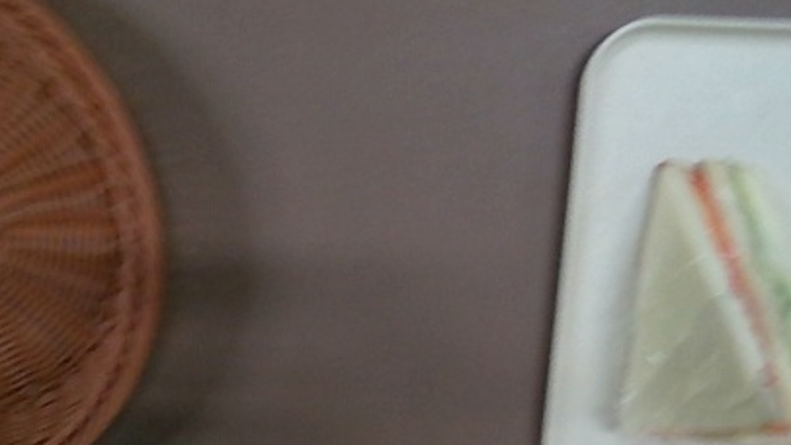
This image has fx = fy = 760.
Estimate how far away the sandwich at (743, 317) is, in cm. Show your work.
Actual size ≈ 13.8 cm
Edge pixels: (727, 441), (762, 180)
Apparent size = √((762 - 727)² + (441 - 180)²) = 263 px
Depth = focal length × actual size / apparent size = 760 × 13.8 / 263 = 39.9 cm
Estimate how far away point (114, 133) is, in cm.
36.1
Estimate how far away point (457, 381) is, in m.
0.428
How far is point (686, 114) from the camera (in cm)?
38.2
